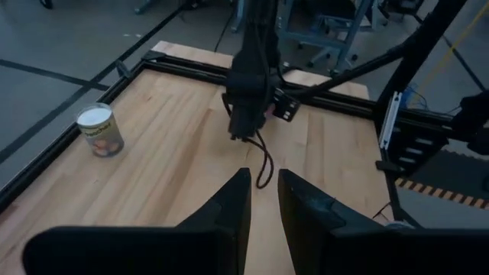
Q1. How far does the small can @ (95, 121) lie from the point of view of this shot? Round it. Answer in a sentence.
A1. Measured from the camera, the small can @ (95, 121) is 48 cm away.

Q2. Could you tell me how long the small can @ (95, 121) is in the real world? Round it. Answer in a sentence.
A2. The estimate for the length of the small can @ (95, 121) is 11 cm.

